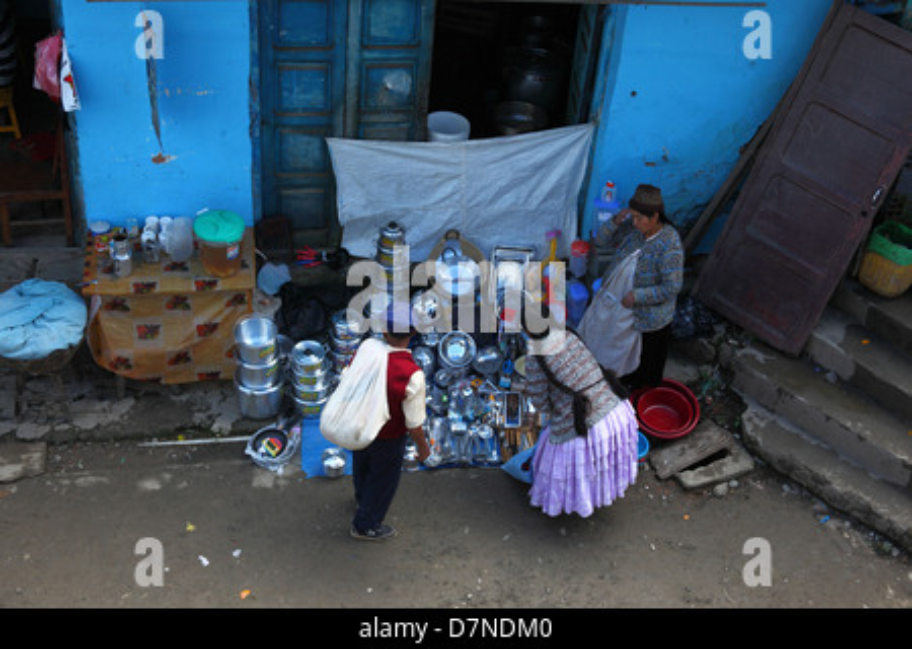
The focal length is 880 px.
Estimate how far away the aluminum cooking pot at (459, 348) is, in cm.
662.9
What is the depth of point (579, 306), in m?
7.035
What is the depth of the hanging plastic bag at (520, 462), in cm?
581.2
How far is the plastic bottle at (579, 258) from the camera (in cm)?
720.3
